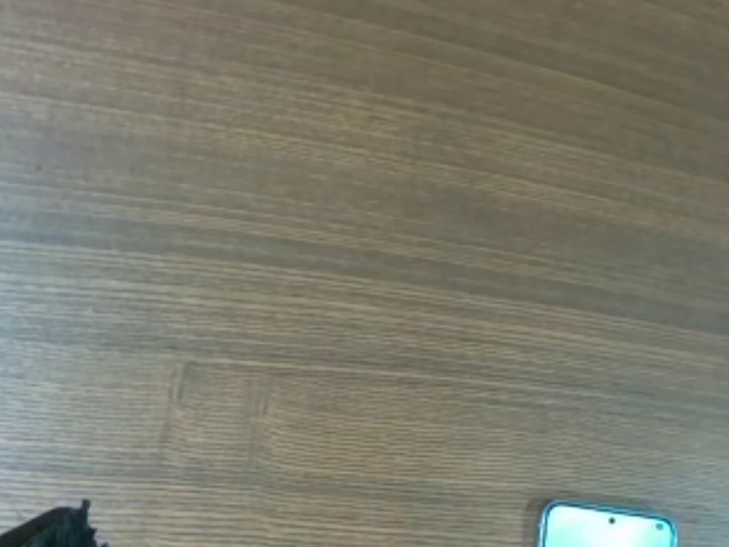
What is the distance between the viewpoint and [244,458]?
1.115 ft

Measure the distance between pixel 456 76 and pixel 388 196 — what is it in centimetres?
8.2

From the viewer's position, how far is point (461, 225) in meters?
0.389

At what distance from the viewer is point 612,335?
38.8cm

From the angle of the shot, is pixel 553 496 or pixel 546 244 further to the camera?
pixel 546 244

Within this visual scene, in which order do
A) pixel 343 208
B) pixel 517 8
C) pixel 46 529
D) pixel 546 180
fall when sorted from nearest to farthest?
pixel 46 529
pixel 343 208
pixel 546 180
pixel 517 8

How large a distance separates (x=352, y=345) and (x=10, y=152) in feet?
0.564

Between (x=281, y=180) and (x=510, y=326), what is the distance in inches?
5.24

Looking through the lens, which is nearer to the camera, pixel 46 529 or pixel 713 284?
pixel 46 529

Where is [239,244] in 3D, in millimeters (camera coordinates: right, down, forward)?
(-56, -14, 366)

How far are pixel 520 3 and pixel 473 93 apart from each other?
69mm

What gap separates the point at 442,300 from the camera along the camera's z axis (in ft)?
1.233

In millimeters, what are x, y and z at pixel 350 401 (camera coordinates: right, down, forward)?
(-5, 59, 354)

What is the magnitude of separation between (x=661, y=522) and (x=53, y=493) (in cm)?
27.2

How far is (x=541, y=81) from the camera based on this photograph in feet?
1.381

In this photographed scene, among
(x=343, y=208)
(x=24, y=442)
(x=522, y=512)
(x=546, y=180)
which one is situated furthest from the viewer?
(x=546, y=180)

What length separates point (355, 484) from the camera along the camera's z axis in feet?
1.131

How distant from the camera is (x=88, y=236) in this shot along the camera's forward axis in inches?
13.94

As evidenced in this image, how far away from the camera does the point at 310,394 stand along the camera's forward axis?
1.156 ft

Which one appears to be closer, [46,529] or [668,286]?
[46,529]

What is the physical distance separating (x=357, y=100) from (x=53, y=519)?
1.074 feet

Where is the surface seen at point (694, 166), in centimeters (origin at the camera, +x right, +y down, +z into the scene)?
(19.4, -6.3, 42.7)

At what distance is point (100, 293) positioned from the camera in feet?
1.142
